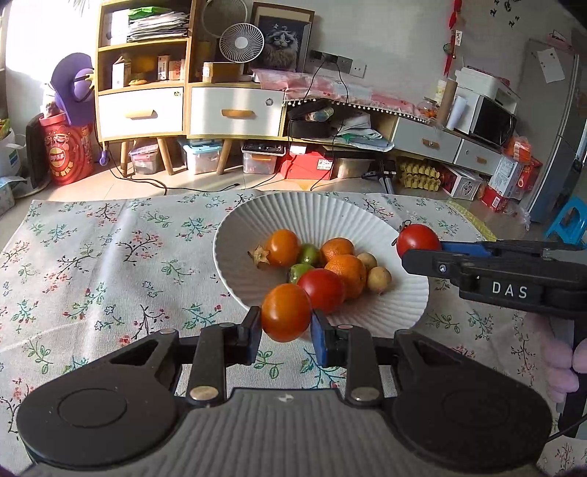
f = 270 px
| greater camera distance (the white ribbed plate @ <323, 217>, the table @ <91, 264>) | The white ribbed plate. |
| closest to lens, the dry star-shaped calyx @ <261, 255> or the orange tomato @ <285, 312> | The orange tomato. |
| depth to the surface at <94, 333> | 18 cm. |
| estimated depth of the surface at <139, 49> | 75 cm. |
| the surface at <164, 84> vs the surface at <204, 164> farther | The surface at <204, 164>. |
